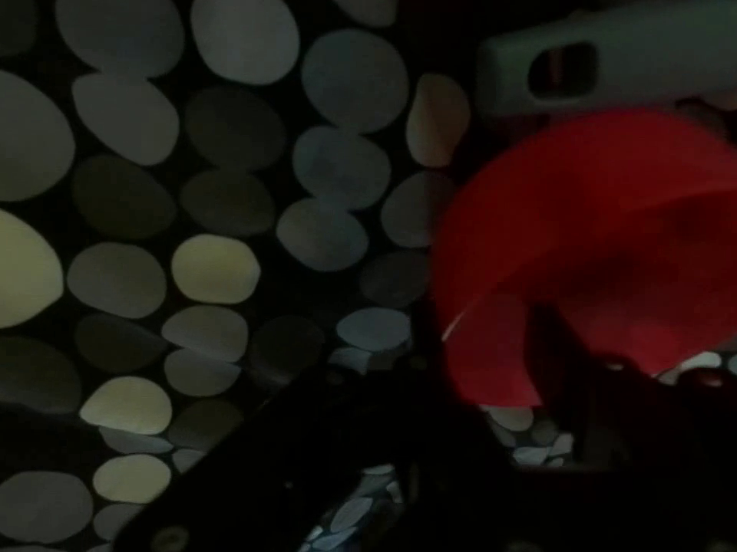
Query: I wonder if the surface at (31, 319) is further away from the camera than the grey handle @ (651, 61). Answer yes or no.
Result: Yes
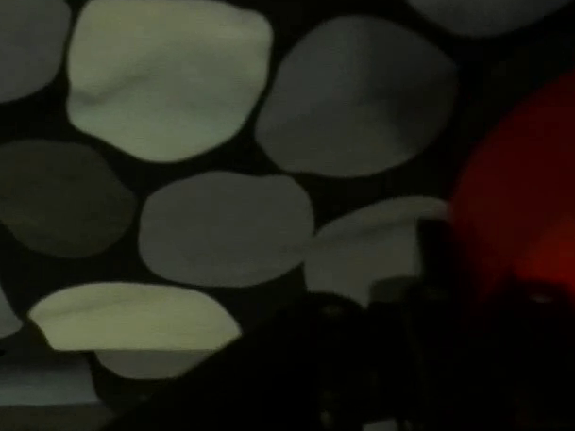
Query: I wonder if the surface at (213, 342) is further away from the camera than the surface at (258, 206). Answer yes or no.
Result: Yes
